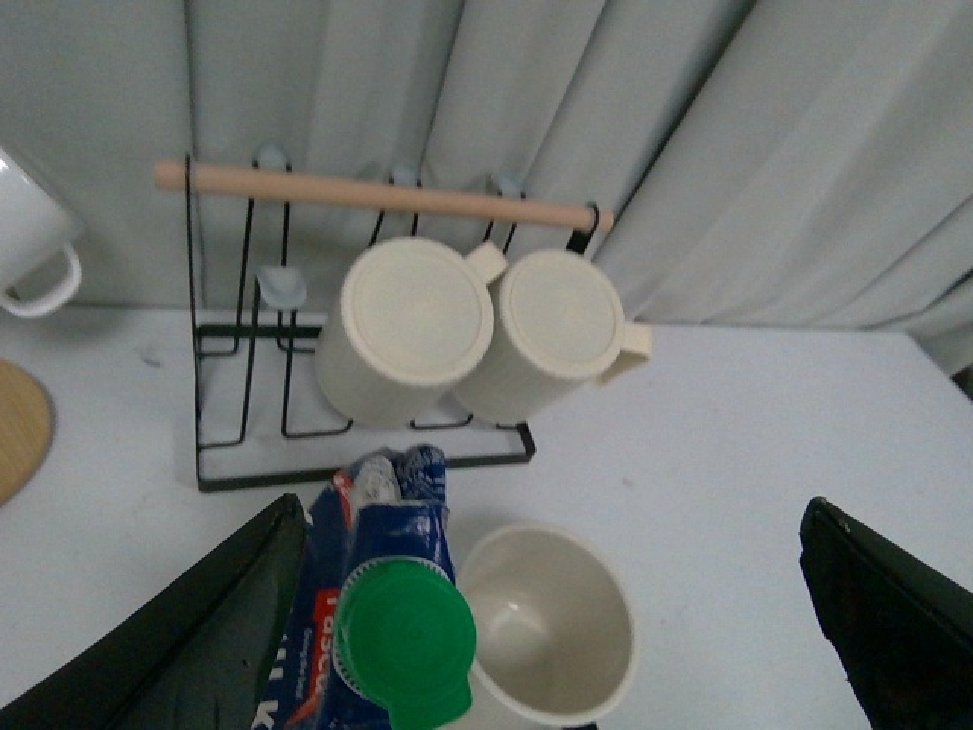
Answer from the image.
[request] Homework: in the wrist camera image, how far above or below the gripper axis is the cup seen at (549, 616), in mm?
[reply] Moving 231 mm down aligns it.
[request] need to line the fingers up with the small white enamel mug seen at (31, 227), which way, left or right?
[reply] Left, that's it.
[request] am i left of the cup seen at (549, 616)
Return a boolean.
[reply] true
[request] By how much should the gripper move forward to bring its tips level with the cup seen at (549, 616), in mm?
[reply] 159 mm more.
[request] Still short of the small white enamel mug seen at (31, 227) after the jaws advance 110 mm straight ahead? Return a boolean.
[reply] true
